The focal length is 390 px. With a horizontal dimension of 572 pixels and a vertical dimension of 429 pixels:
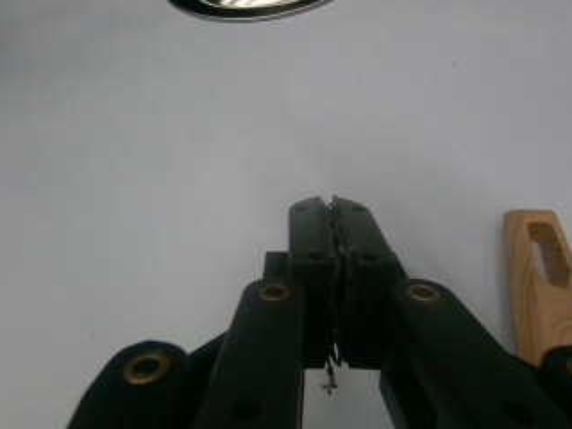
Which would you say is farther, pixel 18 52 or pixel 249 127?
pixel 18 52

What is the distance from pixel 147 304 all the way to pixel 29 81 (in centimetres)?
16.5

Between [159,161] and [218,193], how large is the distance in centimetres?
3.6

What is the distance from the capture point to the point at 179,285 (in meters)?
0.144

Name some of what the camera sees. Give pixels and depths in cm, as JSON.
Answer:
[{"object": "wooden handle", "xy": [547, 276], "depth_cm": 12.2}]

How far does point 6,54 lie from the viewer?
0.779ft

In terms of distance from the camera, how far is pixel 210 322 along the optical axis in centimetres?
13.5

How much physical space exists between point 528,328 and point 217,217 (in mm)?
112

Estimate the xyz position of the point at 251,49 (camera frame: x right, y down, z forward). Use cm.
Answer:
(-1.9, -8.8, 20.7)

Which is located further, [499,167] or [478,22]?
[478,22]

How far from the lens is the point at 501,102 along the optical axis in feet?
0.543

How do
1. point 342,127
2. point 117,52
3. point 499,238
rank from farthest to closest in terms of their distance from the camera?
point 117,52, point 342,127, point 499,238

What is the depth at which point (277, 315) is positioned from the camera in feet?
0.217

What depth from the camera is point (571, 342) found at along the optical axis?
0.103 meters

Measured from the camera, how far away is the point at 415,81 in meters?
0.178

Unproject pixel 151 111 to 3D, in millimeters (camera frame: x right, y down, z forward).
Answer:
(-67, -51, 193)

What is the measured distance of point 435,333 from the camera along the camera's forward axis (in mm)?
61

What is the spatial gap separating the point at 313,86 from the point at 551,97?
0.102 meters
